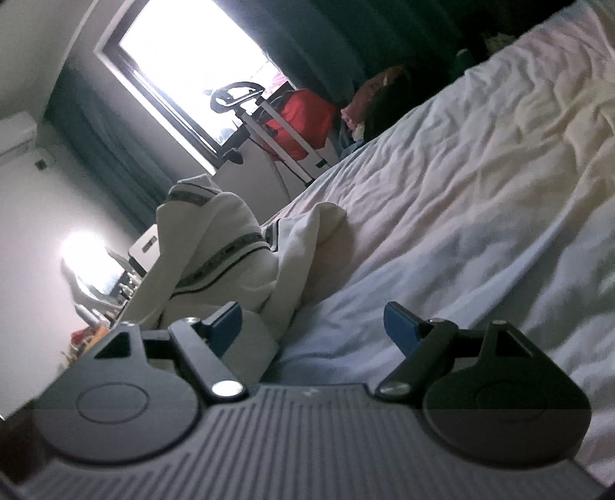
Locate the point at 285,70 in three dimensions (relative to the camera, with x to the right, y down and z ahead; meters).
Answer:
(-0.148, -0.901, 1.316)

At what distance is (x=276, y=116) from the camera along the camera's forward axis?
1.185 m

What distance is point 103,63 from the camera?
1350 millimetres

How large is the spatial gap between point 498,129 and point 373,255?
0.239 m

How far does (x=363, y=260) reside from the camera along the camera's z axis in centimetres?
32.3

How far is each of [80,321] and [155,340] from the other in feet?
5.690

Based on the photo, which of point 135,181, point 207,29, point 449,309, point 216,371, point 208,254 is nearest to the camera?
point 216,371

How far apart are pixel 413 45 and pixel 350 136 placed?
634 millimetres

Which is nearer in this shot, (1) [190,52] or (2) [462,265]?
(2) [462,265]

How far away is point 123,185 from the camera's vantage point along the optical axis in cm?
171.0

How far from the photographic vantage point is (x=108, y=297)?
139.1cm

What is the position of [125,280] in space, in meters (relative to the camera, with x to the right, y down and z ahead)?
(-1.233, 0.262, 1.568)

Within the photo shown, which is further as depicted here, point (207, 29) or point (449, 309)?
point (207, 29)

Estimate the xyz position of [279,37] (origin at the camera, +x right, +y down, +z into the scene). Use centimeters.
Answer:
(-17.8, -107.2, 122.1)

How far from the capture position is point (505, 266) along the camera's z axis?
17.4 centimetres

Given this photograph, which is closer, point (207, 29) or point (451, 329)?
point (451, 329)

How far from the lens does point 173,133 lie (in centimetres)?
167.9

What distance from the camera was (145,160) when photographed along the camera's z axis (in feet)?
5.517

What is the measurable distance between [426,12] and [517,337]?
5.468 feet

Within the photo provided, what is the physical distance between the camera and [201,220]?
34.7 cm

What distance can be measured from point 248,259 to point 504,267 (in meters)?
0.277

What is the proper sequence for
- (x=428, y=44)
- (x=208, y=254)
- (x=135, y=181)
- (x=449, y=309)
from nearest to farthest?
(x=449, y=309) < (x=208, y=254) < (x=428, y=44) < (x=135, y=181)

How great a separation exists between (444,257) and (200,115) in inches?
75.16
